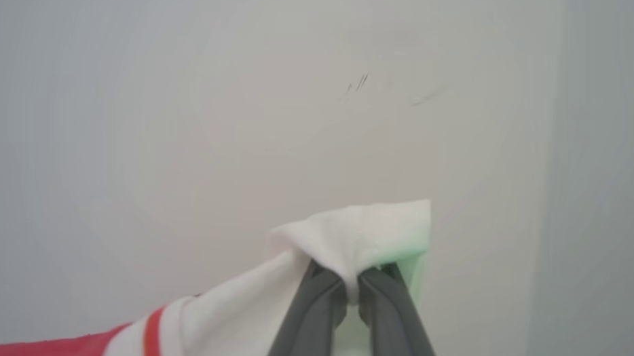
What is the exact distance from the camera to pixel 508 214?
39.9cm

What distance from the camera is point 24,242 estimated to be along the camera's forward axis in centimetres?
43.7

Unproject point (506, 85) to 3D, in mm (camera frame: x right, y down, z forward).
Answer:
(229, -112, 383)

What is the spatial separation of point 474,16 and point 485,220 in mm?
247

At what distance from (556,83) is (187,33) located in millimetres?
445

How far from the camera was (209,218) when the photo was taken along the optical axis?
0.409 metres

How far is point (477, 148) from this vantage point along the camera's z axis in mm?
392

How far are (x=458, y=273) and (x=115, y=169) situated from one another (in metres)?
0.430

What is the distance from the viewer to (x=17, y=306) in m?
0.432

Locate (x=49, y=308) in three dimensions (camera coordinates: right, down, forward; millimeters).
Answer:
(-318, 156, 427)

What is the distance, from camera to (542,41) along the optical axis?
0.376 m

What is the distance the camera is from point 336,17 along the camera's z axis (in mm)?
388

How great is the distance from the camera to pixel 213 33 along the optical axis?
1.285 feet

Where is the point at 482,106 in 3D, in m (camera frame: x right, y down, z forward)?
(0.200, -0.086, 0.387)

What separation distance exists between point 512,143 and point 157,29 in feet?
1.447

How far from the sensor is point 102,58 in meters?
0.405

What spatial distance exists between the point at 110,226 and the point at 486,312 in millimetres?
474

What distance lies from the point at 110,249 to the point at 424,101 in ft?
1.370
